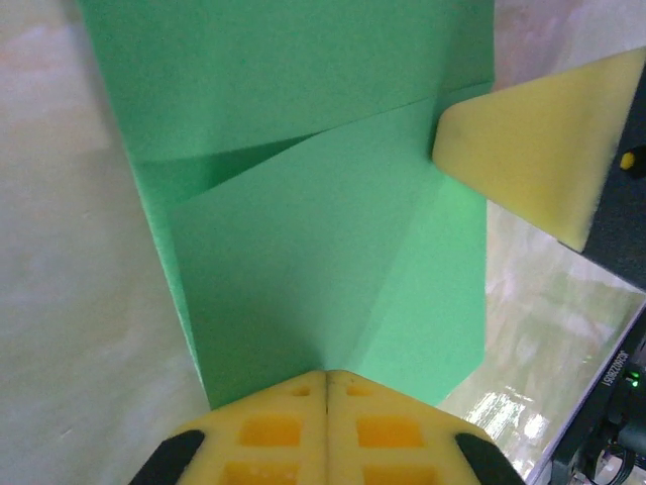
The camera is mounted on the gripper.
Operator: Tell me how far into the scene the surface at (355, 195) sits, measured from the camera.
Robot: Roughly 3.4 inches from the viewpoint.
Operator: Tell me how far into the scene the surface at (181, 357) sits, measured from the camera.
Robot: Roughly 2.7 inches from the viewpoint.
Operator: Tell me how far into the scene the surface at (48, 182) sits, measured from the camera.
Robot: Roughly 2.0 inches from the viewpoint.
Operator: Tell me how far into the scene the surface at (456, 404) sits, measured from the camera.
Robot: Roughly 5.8 inches from the viewpoint.
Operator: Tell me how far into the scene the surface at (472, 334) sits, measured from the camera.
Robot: Roughly 5.5 inches from the viewpoint.
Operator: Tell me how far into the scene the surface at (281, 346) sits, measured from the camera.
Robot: Roughly 3.2 inches from the viewpoint.
